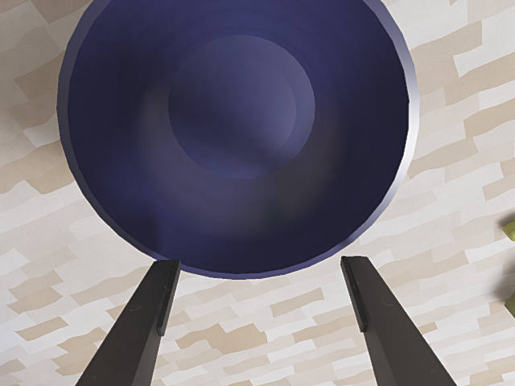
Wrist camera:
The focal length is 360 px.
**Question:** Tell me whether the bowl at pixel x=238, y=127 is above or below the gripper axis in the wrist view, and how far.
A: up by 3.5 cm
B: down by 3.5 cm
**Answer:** A: up by 3.5 cm

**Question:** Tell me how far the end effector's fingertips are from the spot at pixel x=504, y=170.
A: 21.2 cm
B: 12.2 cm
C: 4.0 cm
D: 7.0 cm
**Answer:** B: 12.2 cm

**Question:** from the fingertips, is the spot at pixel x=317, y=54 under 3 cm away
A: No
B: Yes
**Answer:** A: No

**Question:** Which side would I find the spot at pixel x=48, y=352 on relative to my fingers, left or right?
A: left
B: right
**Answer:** A: left

